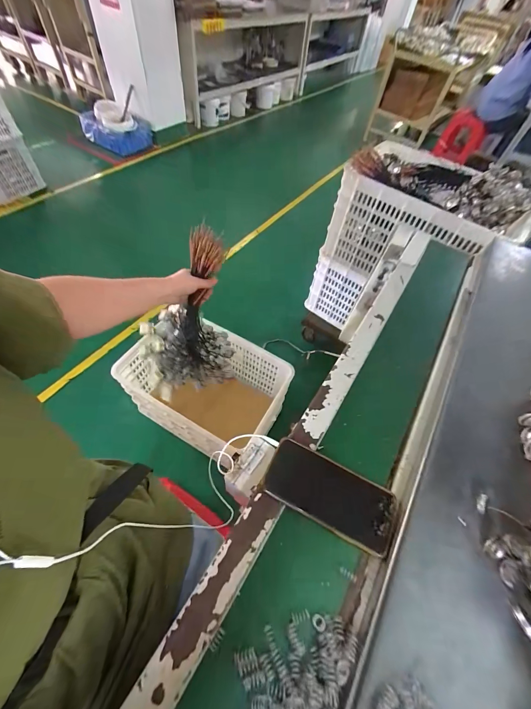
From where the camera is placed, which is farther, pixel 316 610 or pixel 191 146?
pixel 191 146

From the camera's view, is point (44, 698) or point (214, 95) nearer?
point (44, 698)

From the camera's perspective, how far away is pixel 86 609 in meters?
0.264

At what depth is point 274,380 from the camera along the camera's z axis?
1.073 m

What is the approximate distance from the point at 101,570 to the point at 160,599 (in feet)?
0.347

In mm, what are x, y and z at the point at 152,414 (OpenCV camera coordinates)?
(-397, 210, 969)

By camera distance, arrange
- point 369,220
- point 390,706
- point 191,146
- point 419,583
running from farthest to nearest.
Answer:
point 191,146 → point 369,220 → point 419,583 → point 390,706

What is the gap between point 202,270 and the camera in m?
0.597

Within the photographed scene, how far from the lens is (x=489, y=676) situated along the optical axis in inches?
10.06

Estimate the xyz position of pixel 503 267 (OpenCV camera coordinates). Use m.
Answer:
(0.594, -0.218, 0.688)

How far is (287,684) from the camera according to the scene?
0.258m

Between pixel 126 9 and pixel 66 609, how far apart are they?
6.466 feet

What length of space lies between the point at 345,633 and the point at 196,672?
0.150 m

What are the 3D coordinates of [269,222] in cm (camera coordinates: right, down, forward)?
(2.6, -88.6, 185.4)

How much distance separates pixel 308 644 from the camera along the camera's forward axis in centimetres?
27.5

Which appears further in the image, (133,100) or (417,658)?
(133,100)

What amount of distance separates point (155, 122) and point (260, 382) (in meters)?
1.917

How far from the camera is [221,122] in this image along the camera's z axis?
227.1cm

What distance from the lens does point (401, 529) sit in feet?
1.072

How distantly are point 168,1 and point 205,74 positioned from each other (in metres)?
1.239

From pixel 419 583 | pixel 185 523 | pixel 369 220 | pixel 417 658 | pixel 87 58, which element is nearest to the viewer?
pixel 417 658

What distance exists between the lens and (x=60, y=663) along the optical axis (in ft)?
0.796

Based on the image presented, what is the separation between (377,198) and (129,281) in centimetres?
78.2
